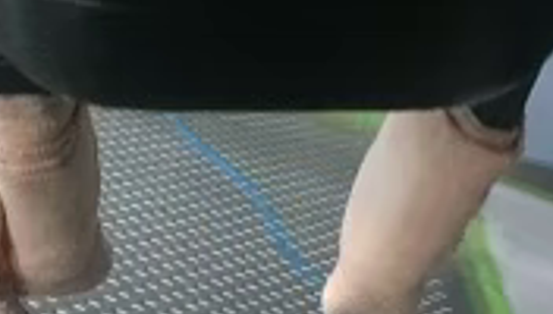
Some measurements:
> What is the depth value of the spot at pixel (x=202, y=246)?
29.9 inches
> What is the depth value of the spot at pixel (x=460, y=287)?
34.4 inches
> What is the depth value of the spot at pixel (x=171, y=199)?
31.5 inches
